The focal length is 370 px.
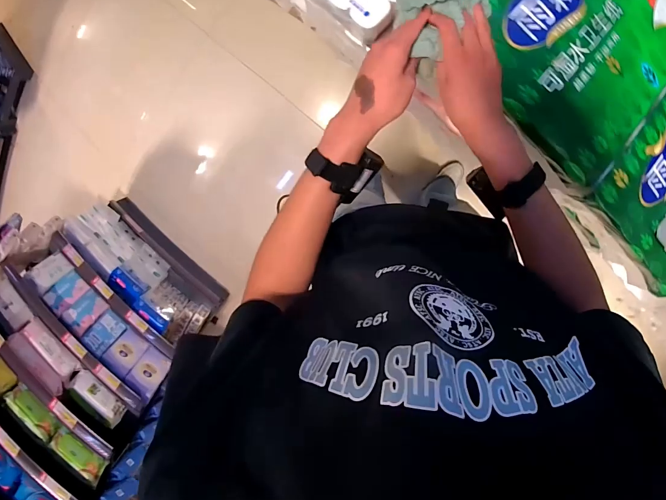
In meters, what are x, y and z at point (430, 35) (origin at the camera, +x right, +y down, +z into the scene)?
(0.100, -0.234, 0.349)

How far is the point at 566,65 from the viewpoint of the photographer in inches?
14.45

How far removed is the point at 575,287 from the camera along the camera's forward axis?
341 millimetres

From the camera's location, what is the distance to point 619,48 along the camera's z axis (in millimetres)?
343

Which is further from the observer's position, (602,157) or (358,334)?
(602,157)

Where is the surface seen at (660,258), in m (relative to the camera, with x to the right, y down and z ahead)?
(0.541, 0.032, 0.445)

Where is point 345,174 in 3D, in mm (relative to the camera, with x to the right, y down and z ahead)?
(13, -81, 401)

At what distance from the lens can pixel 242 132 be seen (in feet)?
5.614

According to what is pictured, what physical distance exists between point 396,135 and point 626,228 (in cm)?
109.2

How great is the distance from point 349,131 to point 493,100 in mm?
168

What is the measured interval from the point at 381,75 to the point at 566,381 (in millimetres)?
340

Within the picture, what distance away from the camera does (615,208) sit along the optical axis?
16.98 inches

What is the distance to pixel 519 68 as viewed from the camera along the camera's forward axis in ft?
1.247

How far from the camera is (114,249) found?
150.1 centimetres

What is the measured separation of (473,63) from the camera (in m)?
0.348

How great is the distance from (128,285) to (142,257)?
18.0 cm

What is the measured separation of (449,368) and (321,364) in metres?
0.097

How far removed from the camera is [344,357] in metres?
0.275

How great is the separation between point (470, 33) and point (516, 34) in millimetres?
80
